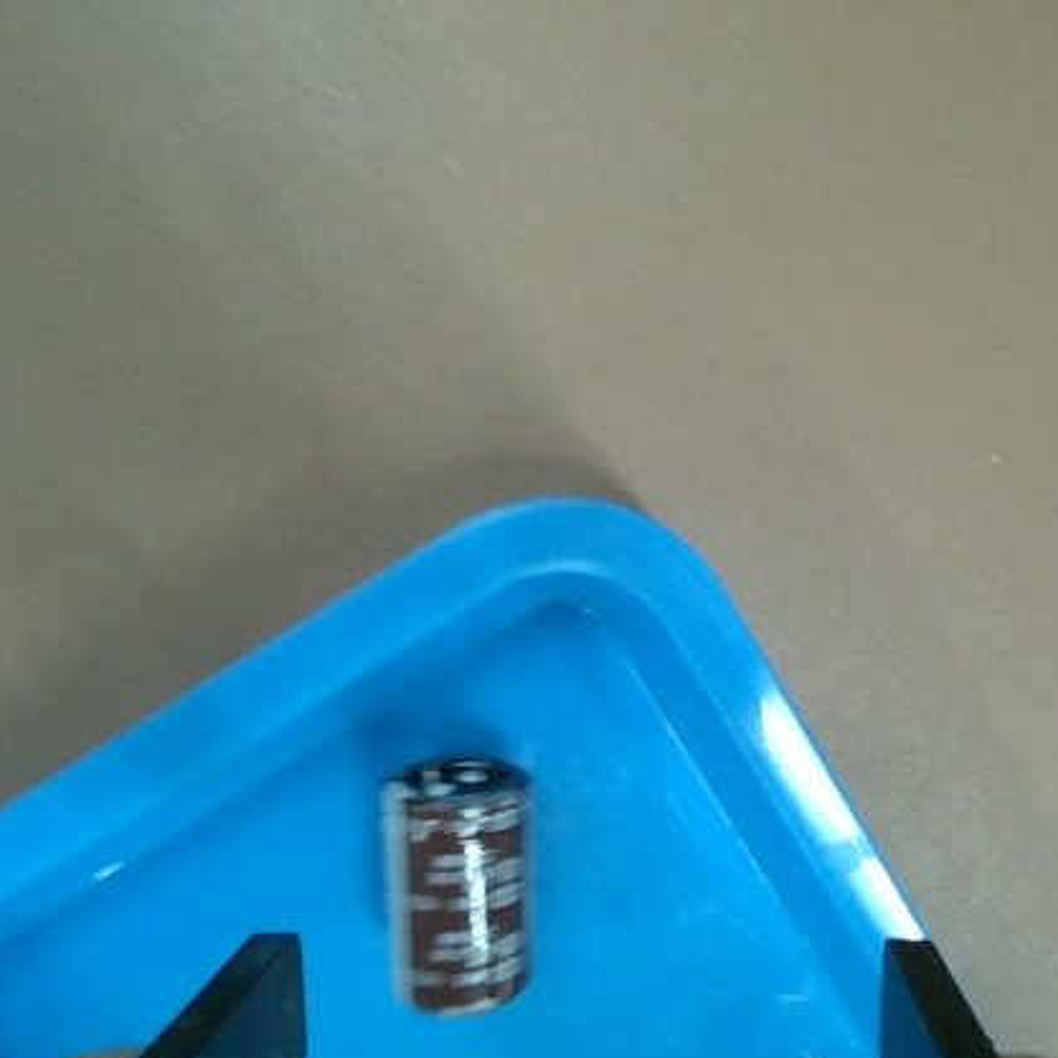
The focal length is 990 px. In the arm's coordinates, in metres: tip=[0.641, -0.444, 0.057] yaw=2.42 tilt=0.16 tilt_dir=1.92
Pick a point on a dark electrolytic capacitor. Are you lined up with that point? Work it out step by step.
Dark electrolytic capacitor: pixel (457, 813)
Spot straight below the gripper: (571, 851)
Error right in the picture ≈ -0.023 m
Error up in the picture ≈ 0.021 m
Picture right, in the arm's axes = (cos(yaw), sin(yaw)) = (cos(2.42), sin(2.42)) = (-0.751, 0.661)
Picture up, in the arm's axes = (-sin(yaw), cos(yaw)) = (-0.661, -0.751)
Move = error right × picture right + error up × picture up = -0.023 × (-0.751, 0.661) + 0.021 × (-0.661, -0.751) = (0.003, -0.031) m
New position = tip + move = (0.641, -0.444) + (0.003, -0.031) = (0.644, -0.475) m
Distance to move = √(0.003² + (-0.031)²) = 0.031 m
Lined up (within 0.02 m)? 0.031 ≥ 0.02, so no
